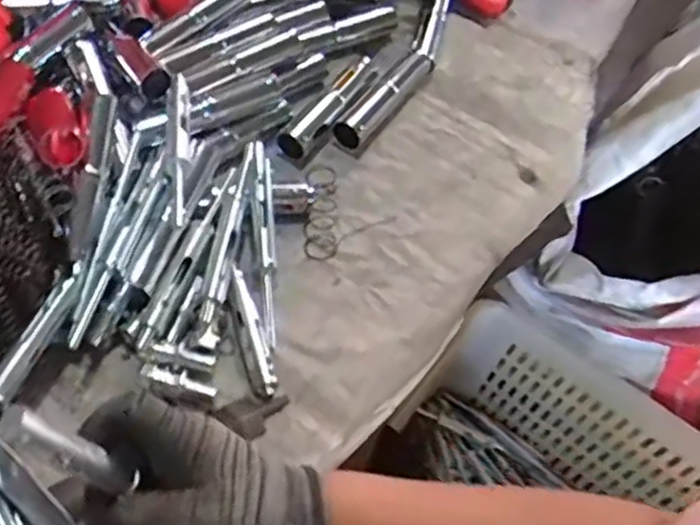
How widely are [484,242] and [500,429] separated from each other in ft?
1.775

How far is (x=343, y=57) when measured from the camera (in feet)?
2.123

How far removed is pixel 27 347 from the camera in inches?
16.27

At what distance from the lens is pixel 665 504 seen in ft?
3.111

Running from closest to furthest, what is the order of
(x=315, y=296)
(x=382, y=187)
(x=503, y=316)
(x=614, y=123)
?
(x=315, y=296) < (x=382, y=187) < (x=614, y=123) < (x=503, y=316)

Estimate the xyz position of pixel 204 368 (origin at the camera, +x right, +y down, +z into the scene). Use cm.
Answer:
(-9.7, 7.1, 46.6)

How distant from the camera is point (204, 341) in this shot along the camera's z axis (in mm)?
474

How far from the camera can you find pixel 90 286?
449 mm

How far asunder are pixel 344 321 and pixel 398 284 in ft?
0.182

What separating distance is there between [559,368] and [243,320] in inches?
21.45

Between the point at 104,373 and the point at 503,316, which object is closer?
the point at 104,373

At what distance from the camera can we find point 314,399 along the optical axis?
473 millimetres

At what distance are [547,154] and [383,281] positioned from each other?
0.212 meters

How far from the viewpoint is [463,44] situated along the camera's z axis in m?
0.700

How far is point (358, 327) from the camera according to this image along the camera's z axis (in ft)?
1.668

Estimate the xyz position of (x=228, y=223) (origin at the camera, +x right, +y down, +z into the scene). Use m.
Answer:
(-0.089, -0.028, 0.506)

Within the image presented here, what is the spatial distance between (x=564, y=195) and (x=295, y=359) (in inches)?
11.44

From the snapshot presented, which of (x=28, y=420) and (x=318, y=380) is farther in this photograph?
(x=318, y=380)

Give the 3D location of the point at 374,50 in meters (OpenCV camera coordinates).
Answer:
(0.023, -0.215, 0.711)

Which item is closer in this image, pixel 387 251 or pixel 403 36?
pixel 387 251

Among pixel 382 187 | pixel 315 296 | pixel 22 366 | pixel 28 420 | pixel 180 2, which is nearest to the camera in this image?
pixel 28 420

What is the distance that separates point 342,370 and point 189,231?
0.144 metres

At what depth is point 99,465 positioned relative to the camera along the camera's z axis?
35.4 cm
